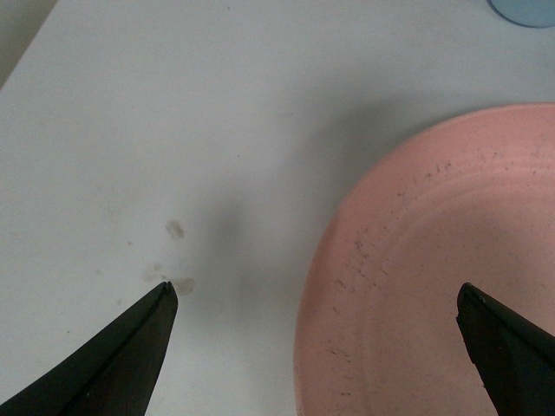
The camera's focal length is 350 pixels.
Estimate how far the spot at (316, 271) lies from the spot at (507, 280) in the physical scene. Somewhere around 9.5 cm.
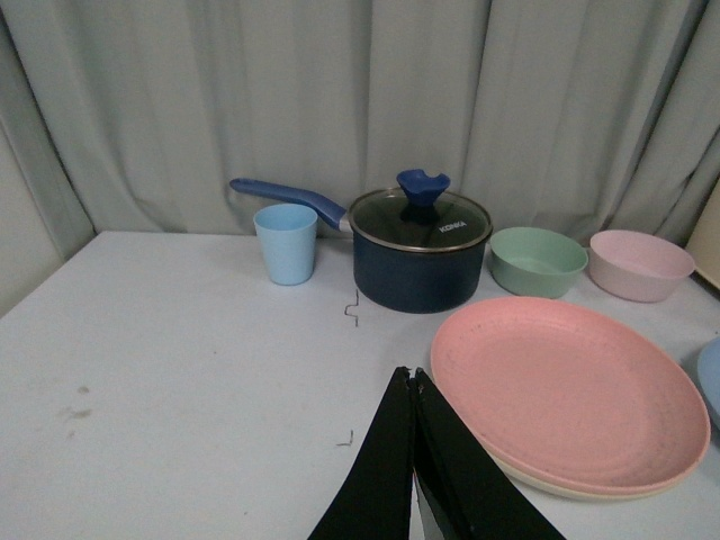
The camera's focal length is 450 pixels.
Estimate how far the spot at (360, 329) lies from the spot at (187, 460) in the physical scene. Somewhere around 21.6 cm.
